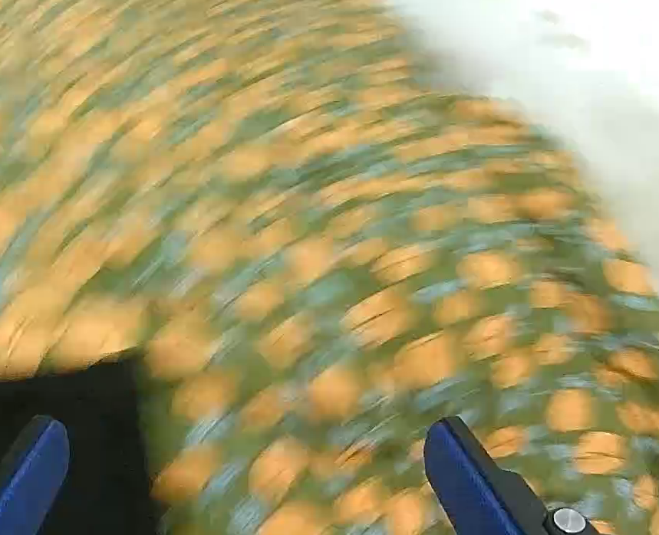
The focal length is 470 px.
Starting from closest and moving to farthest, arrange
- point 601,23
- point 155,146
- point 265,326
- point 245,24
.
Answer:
point 265,326, point 155,146, point 601,23, point 245,24

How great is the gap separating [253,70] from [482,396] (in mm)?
476

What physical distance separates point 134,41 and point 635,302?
0.668 m

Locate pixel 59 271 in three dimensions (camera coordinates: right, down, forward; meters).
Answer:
(-0.179, 0.001, 0.279)

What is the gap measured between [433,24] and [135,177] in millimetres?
670

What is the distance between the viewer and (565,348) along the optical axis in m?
0.376

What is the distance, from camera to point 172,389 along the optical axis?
263mm

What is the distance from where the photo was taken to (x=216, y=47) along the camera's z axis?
2.000 ft

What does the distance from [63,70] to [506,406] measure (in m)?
0.567

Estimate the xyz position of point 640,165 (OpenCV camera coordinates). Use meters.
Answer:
(0.382, -0.123, 0.472)

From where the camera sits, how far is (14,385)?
211 millimetres

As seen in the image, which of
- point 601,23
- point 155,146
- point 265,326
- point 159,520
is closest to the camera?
point 159,520

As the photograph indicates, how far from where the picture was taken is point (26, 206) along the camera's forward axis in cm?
30.4

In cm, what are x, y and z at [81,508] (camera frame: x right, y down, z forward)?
(-11.9, 12.1, 18.9)

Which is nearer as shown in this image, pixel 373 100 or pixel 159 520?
pixel 159 520

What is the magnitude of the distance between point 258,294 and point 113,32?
47.2 centimetres

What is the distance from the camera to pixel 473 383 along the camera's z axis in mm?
366

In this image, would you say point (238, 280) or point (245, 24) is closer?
point (238, 280)

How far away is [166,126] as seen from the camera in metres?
0.448

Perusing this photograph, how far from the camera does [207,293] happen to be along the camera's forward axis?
0.329 metres

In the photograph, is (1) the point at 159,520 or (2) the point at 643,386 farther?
(2) the point at 643,386

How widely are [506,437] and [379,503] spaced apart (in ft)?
0.412

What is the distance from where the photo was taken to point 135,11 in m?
0.635
